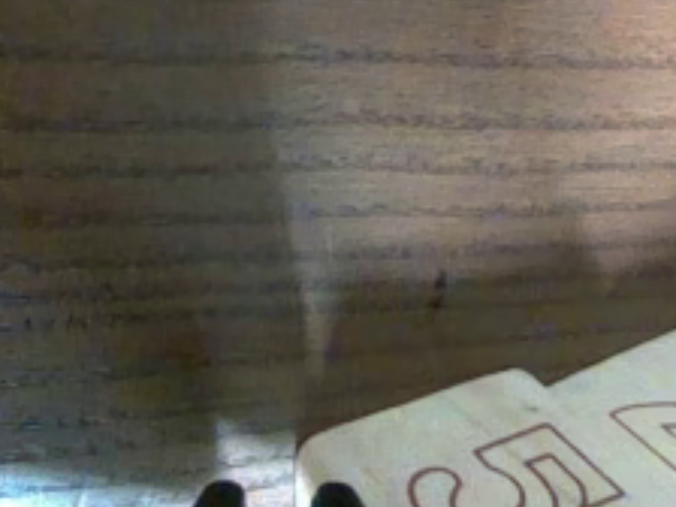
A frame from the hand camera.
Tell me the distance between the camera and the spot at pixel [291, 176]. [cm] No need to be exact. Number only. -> 9
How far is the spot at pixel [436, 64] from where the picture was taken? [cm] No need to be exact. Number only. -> 9
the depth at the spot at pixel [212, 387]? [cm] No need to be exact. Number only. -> 10
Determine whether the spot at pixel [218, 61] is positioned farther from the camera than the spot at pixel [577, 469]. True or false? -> false
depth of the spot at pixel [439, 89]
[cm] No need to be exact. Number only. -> 9
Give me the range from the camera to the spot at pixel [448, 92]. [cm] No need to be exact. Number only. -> 10
